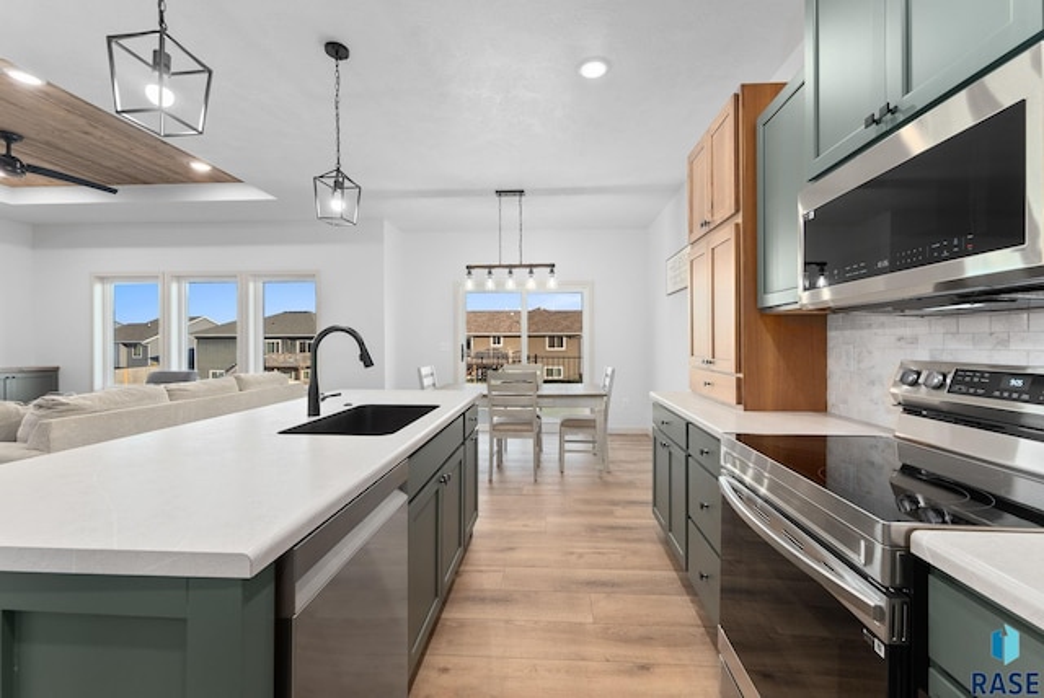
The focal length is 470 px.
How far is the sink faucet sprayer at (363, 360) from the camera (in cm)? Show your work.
Opposite edges: (307, 413), (370, 354)
Actual span: about 35.8 cm
Span in pixels = sqrt((370 - 307)^2 + (413 - 354)^2) = 86 px
Depth = focal length * actual span / span in pixels = 470 * 35.8 / 86 = 195.7 cm
